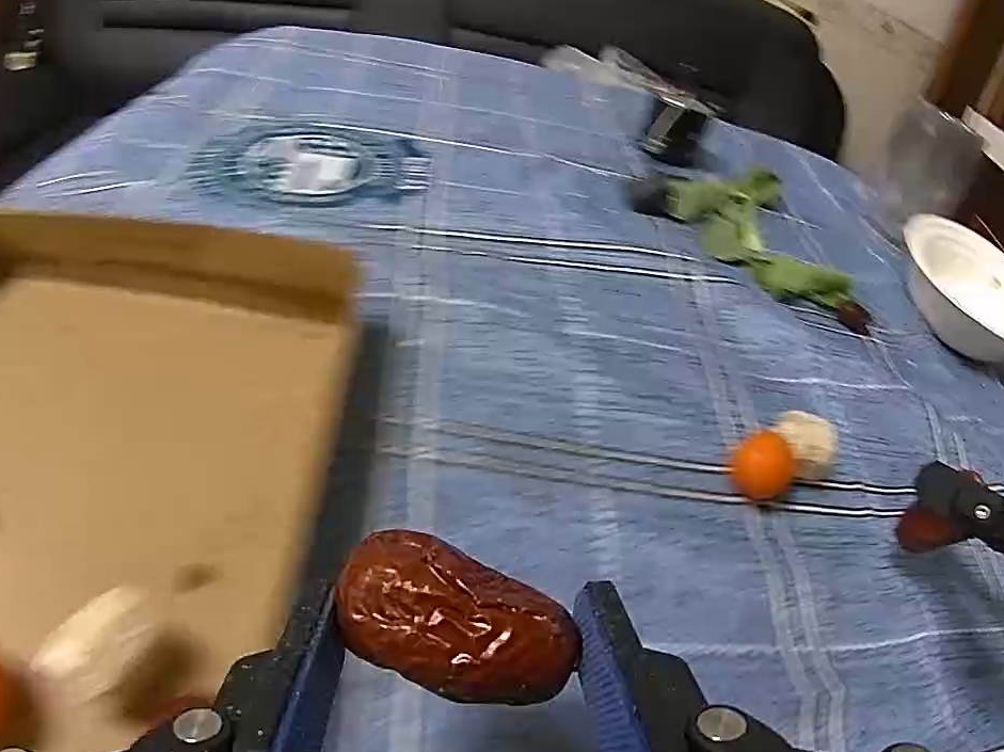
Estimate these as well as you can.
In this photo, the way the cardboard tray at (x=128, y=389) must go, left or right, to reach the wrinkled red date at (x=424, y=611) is right.
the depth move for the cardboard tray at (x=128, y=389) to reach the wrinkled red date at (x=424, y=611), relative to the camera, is closer
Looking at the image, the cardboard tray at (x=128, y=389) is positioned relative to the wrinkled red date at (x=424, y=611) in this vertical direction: up.
